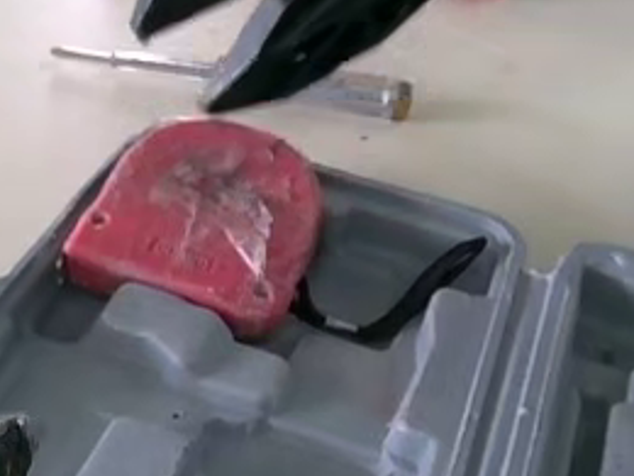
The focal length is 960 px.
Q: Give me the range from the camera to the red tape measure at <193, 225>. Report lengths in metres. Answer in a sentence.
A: From the lens, the red tape measure at <193, 225> is about 0.251 m away.
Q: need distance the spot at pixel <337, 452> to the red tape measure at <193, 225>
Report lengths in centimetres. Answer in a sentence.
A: From the spot at pixel <337, 452> to the red tape measure at <193, 225> it is 7.1 cm.
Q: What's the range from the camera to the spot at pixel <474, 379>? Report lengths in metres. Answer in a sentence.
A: The distance between the lens and the spot at pixel <474, 379> is 0.226 m.
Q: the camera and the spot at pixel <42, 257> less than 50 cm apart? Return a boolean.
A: True
